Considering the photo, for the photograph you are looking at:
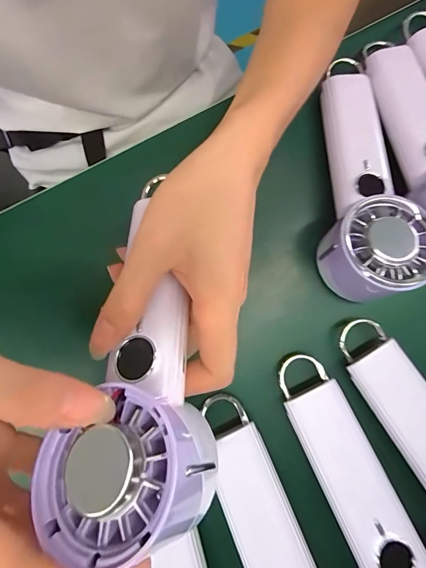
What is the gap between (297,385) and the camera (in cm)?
27.4

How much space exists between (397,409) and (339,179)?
16.3 centimetres

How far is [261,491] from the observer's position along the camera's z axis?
0.836 feet

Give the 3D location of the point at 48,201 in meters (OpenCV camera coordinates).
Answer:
(-0.146, -0.076, 0.303)

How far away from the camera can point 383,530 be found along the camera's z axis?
243 mm

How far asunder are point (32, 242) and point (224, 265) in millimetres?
206

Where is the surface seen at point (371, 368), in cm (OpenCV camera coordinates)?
(11.1, 5.4, 26.1)

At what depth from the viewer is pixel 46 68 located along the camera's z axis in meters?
0.24

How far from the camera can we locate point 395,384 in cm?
25.8

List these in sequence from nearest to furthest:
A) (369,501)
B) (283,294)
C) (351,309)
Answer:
(369,501)
(351,309)
(283,294)

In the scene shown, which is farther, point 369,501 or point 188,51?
point 188,51

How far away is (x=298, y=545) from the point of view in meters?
0.25

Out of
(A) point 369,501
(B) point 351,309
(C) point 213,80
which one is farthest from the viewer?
(C) point 213,80

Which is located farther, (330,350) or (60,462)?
(330,350)

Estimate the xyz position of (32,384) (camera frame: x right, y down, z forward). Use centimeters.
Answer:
(-7.0, 3.6, 14.6)

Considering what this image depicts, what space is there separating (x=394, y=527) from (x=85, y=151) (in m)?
0.39

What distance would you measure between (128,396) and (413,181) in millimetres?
240

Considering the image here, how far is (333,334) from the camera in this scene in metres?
0.29

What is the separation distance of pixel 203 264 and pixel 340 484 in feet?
0.59

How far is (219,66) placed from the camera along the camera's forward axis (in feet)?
1.23

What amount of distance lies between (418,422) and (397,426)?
0.01 m

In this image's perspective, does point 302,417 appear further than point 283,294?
No

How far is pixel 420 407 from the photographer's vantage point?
253 mm
